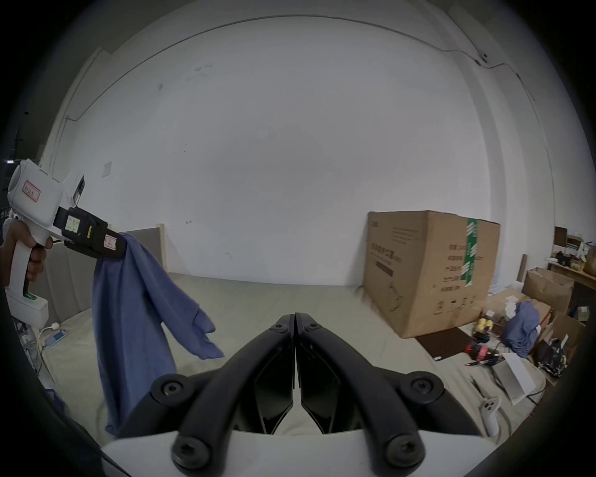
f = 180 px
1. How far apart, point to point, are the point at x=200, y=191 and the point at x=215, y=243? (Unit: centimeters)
I'd say 38.5 cm.
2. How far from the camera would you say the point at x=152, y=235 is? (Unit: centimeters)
Its depth is about 99.9 cm.
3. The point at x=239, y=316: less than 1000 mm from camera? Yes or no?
yes
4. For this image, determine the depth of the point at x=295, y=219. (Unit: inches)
43.4 in from the camera.
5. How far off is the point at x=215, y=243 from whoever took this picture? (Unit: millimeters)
1136 mm from the camera.
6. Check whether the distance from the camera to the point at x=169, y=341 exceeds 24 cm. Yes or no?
yes
